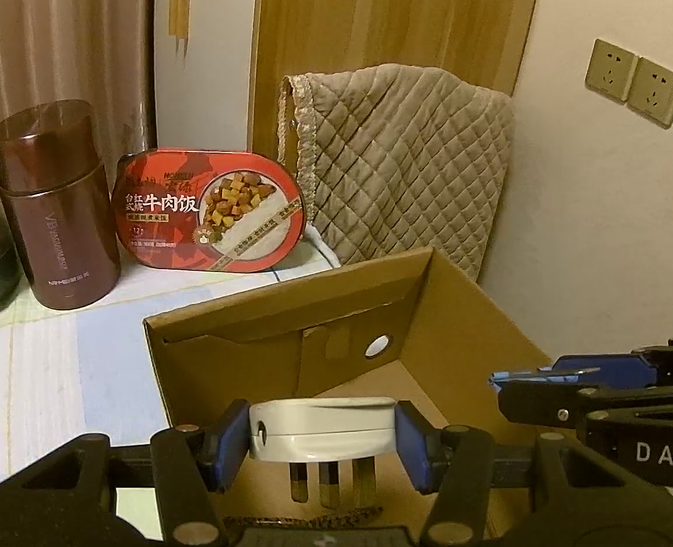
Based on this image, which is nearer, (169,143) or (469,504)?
(469,504)

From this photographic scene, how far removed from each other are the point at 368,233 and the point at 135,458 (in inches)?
21.59

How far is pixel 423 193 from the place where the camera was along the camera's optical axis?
65.7 centimetres

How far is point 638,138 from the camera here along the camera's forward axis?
54.6 cm

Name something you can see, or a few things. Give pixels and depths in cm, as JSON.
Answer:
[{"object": "brown flask", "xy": [56, 213], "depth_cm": 33.8}, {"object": "open cardboard box", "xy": [475, 306], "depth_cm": 29.5}, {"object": "red oval meal pack", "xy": [211, 210], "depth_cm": 43.7}, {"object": "white three-pin plug adapter", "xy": [321, 429], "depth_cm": 12.5}]

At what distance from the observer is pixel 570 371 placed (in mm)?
170

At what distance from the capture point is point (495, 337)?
0.28 metres

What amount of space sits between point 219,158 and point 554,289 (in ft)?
2.15

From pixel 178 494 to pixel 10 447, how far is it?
1.068 feet

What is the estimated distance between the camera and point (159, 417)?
31.9 centimetres

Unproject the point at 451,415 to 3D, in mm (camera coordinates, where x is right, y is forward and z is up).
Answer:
(98, 344, -118)

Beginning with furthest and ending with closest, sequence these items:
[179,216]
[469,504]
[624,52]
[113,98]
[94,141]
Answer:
[113,98] → [624,52] → [179,216] → [94,141] → [469,504]

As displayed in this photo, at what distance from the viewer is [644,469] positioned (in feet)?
0.32

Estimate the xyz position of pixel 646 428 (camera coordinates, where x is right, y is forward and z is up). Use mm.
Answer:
(91, 97, -43)

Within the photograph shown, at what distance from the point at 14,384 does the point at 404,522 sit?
358 millimetres

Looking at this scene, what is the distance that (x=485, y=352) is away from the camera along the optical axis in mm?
295

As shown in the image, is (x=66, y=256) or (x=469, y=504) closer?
(x=469, y=504)

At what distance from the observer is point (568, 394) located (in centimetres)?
15.3
